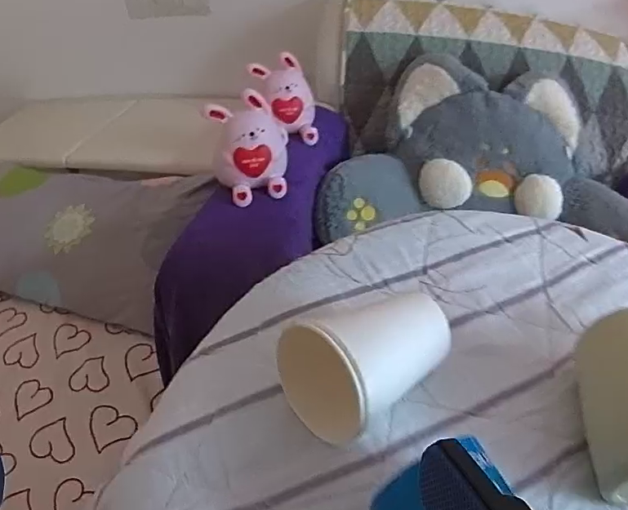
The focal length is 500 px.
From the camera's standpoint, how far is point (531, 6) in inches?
39.60

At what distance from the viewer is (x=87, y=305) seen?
3.064 ft

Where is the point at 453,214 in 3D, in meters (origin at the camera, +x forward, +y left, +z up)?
(0.475, -0.136, 0.040)

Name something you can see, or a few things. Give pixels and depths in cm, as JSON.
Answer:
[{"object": "pale green cup", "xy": [626, 401], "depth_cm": 24.4}, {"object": "white paper cup", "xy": [362, 370], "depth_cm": 26.0}]

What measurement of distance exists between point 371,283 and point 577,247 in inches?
8.56

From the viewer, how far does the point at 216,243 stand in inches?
26.55

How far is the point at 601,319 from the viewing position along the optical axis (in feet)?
0.940

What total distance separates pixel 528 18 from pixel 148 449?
111.7 cm

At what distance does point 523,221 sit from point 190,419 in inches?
14.29

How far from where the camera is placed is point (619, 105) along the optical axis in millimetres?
894

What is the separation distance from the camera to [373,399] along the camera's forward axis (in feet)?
0.865

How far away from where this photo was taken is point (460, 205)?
2.881 feet

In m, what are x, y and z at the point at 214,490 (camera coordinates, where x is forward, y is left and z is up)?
(0.256, 0.052, -0.132)

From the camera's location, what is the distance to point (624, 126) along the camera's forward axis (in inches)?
35.35

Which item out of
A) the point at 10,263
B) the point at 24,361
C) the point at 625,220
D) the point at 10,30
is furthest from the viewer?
the point at 10,30

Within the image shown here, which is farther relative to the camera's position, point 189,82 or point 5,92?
point 5,92

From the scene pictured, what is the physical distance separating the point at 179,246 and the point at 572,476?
0.558m

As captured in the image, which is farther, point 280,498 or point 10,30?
point 10,30
